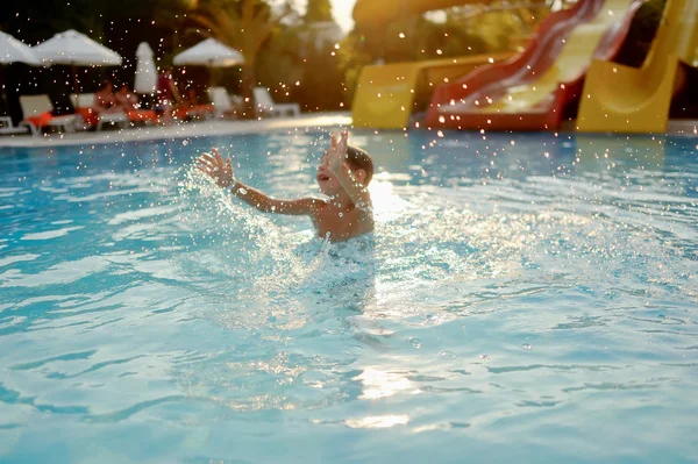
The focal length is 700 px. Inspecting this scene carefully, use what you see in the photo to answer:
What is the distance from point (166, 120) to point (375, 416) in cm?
1628

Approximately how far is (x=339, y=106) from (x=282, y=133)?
8492 millimetres

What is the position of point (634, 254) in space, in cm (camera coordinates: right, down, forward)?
(182, 14, 445)

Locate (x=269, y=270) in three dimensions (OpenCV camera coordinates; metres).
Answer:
(-0.49, 0.24, 4.30)

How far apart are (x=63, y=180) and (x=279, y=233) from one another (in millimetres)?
4489

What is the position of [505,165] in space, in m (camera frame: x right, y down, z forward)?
(2.03, -0.86, 9.04)

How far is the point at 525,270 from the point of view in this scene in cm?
420

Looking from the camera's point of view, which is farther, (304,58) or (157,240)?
(304,58)

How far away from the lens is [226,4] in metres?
20.5

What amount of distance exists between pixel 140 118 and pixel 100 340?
14406 millimetres

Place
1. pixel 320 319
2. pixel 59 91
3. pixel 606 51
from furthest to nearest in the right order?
pixel 59 91
pixel 606 51
pixel 320 319

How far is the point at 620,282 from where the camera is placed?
388 cm

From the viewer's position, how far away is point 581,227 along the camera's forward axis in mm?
5297

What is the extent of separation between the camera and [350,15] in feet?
72.7

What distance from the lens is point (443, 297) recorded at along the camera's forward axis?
375 centimetres

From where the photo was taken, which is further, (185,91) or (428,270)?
(185,91)

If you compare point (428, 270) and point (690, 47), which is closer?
point (428, 270)

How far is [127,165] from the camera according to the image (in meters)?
10.2

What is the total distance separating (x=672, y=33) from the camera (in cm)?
1308

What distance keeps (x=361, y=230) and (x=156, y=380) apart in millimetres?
1719

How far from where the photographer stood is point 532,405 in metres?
2.51

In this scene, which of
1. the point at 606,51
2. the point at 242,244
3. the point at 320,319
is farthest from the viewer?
the point at 606,51

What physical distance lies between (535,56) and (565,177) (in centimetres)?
807
